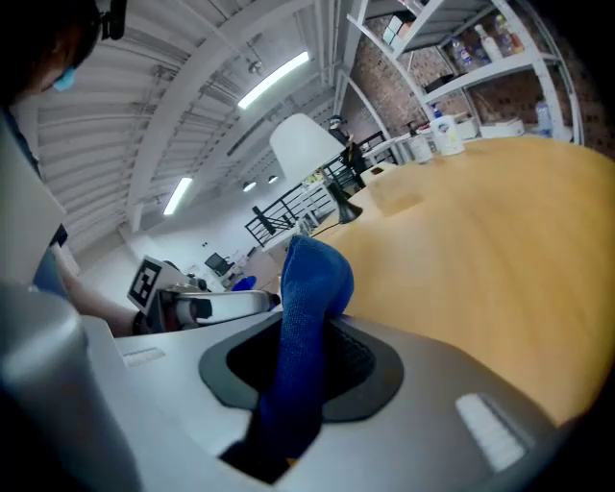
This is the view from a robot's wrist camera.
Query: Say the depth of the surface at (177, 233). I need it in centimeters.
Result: 322.9 centimeters
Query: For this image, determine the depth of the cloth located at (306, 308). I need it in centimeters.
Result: 8.4 centimeters
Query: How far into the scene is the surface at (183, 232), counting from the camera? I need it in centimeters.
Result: 337.5 centimeters
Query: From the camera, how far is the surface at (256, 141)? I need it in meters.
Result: 3.455 meters
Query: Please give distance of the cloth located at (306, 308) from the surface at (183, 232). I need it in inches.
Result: 187.0 inches
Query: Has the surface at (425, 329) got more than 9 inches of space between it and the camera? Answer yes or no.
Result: no
